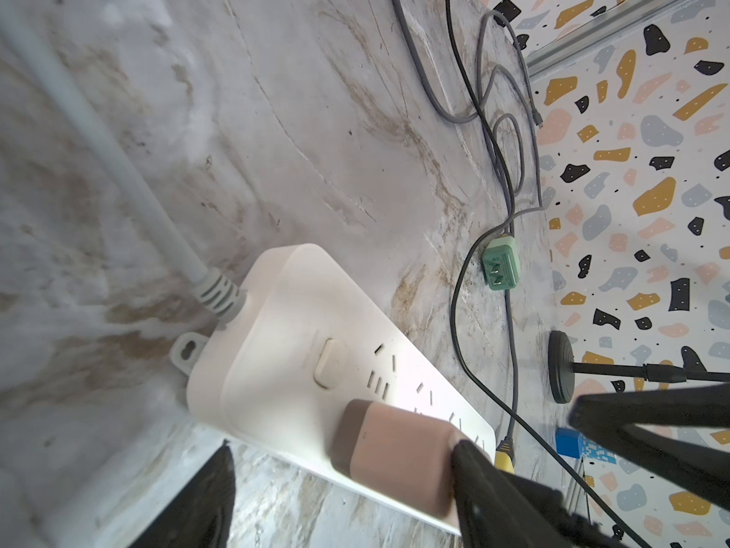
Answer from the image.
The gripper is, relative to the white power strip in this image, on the right.
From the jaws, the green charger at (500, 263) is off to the right as seen in the photo.
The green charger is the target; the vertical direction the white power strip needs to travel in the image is up.
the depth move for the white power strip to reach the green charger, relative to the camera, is farther
